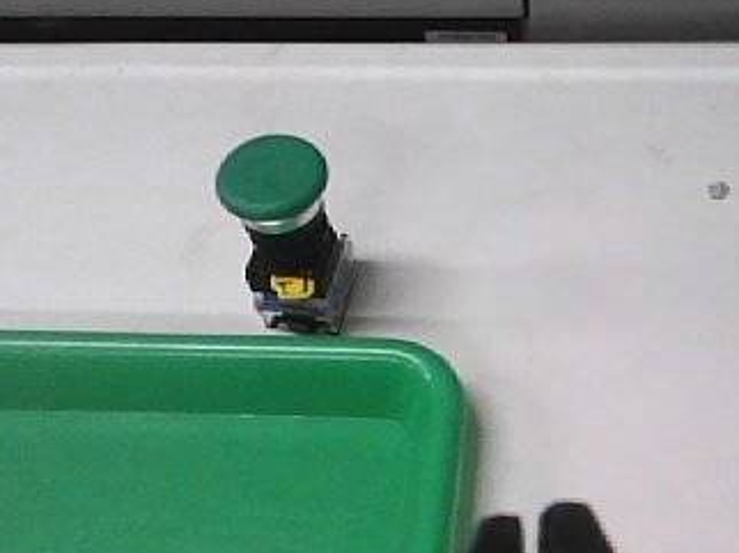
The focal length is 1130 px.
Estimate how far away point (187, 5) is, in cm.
53.8
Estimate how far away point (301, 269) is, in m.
0.41
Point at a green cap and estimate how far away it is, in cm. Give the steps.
Location: (274, 175)
Opposite edges: (216, 178), (327, 178)
Size in pixels = 327 − 216 = 111 px
Real size ≈ 3.7 cm
Depth = focal length × real size / size in pixels = 1130 × 3.7 / 111 = 37.7 cm
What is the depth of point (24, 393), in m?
0.42
